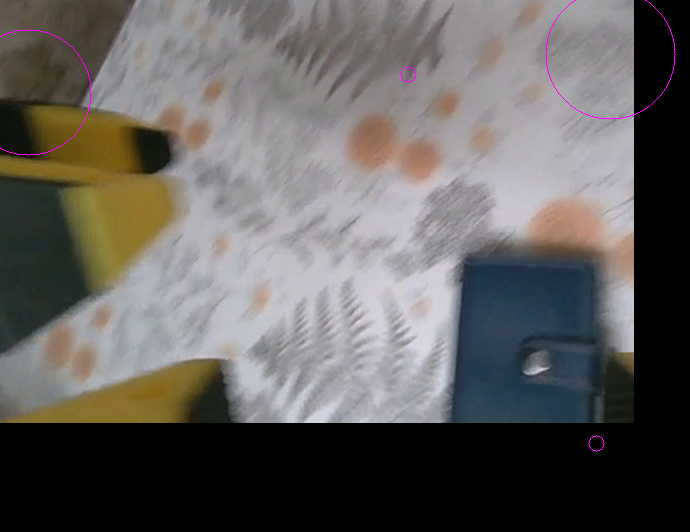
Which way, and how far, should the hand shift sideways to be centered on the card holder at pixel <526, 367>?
right: 57 millimetres

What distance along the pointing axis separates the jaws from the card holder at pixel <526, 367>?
approx. 156 millimetres

